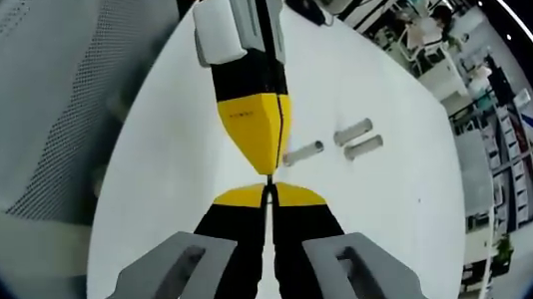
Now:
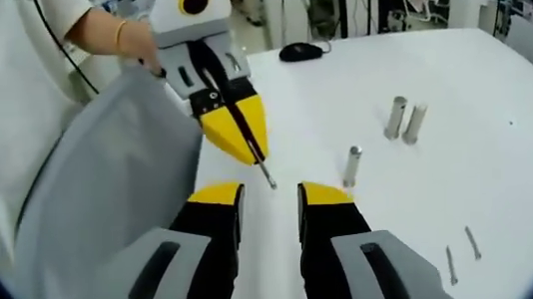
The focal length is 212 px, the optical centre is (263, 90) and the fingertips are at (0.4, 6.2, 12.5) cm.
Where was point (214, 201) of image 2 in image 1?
[239, 203]
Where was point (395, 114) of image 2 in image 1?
[355, 130]
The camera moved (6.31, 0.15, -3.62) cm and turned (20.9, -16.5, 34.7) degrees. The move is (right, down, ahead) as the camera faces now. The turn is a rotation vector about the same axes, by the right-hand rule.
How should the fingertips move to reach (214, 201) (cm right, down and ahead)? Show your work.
Same point in image 1: (239, 203)
Lens distortion: significant, but it mostly cancels in the depth
Corrected for the turn = (239, 203) rotated by (-20.9, 16.5, -34.7) degrees = (429, 310)
Shift in x = 429 - 214 = 215 px
Pixels from centre = 429 - 263 = 166 px
Depth = (focal length * move right - pixels from centre * move ahead) / shift = (212 * 6.31 - 166 * (-3.62)) / 215 = (1337.72 - (-600.92)) / 215 = 1938.64 / 215 = 9.0 cm
Right of the camera ~ -2.4 cm
Down from the camera ~ 5.3 cm
From the fingertips = (right, down, depth) - fingertips = (-2.4, 5.3, 9.0) - (0.4, 6.2, 12.5) = (-2.8, -0.9, -3.5) cm
Would the fingertips close on that exact spot? maybe
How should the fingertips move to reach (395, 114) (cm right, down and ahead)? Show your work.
Same point in image 1: (355, 130)
Lens distortion: too large to triangulate
Estimated depth ~ 24.7 cm
Right of the camera ~ 17.9 cm
Down from the camera ~ 3.2 cm
From the fingertips = (right, down, depth) - fingertips = (17.9, 3.2, 24.7) - (0.4, 6.2, 12.5) = (17.5, -3.0, 12.2) cm
Would the fingertips close on that exact spot? no
